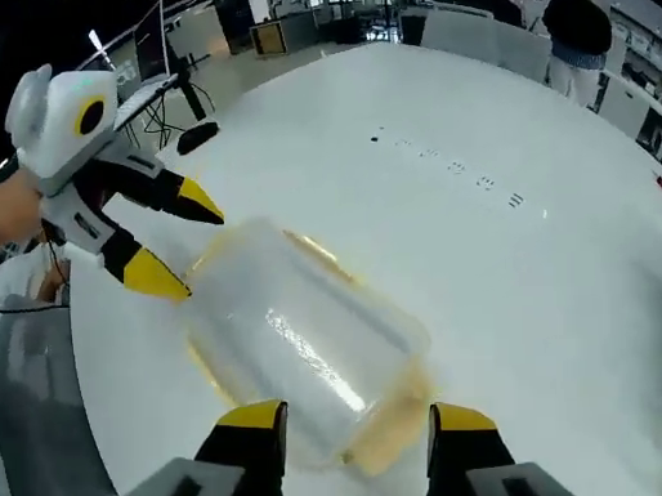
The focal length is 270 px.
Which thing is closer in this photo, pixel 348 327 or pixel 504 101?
pixel 348 327

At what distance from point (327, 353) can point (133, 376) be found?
0.247 metres

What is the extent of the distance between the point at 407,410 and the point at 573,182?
380 millimetres

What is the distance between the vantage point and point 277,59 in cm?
364.6

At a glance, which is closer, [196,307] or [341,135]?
[196,307]

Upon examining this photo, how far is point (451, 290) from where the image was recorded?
0.726ft

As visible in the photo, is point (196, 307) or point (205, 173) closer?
point (196, 307)

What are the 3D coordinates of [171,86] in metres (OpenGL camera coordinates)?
(-0.451, 0.459, -0.566)

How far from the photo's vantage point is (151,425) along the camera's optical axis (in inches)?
7.70

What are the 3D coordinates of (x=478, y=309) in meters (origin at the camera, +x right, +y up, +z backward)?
(0.127, -0.052, -0.205)

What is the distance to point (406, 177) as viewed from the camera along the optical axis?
1.029 ft

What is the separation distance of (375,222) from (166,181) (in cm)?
20.5

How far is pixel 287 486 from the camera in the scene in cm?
15.1

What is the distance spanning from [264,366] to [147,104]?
707 mm

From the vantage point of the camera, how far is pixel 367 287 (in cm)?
23.9

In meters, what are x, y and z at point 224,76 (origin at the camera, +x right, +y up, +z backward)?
(-1.842, 2.938, -3.696)

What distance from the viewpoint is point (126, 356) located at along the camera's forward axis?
25.0 centimetres

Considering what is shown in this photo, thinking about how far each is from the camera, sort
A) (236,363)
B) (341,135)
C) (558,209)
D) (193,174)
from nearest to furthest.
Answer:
(236,363) < (558,209) < (341,135) < (193,174)

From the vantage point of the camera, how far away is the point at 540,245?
0.225 metres

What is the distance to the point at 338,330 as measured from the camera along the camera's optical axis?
0.691 feet

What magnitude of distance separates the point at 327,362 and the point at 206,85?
489.1 cm

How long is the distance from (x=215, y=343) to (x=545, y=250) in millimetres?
352

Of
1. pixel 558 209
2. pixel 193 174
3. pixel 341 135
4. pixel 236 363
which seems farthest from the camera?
pixel 193 174
